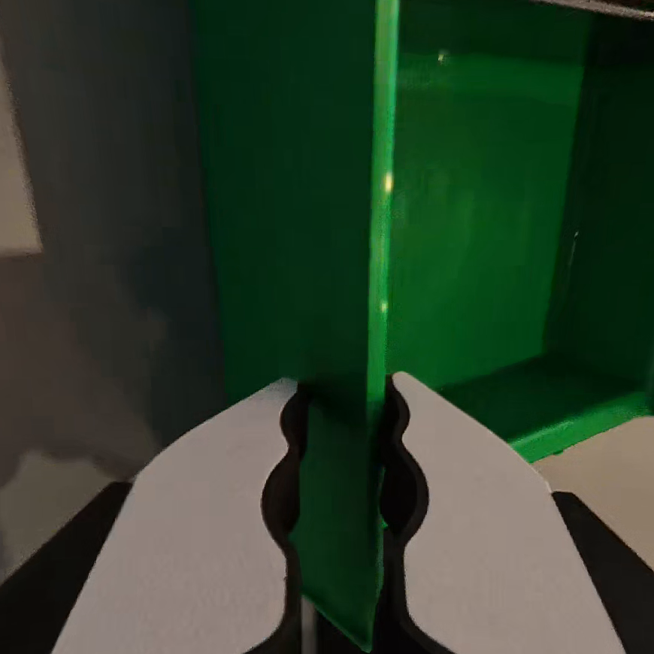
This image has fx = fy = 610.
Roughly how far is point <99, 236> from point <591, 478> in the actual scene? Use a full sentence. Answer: A straight line from point <99, 236> to point <591, 478> would be 324 mm long.
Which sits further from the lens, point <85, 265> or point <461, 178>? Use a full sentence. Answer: Measured from the camera, the farther of point <461, 178> and point <85, 265> is point <461, 178>.
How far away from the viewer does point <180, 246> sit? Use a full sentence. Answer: Point <180, 246> has a depth from the camera of 192 mm.
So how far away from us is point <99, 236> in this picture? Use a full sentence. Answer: Point <99, 236> sits 179 mm from the camera.
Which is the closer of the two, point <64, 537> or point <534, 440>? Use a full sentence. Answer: Between point <534, 440> and point <64, 537>, the nearer to the camera turns out to be point <64, 537>.
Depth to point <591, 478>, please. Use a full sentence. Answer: The camera's distance to point <591, 478> comes out to 369 mm.
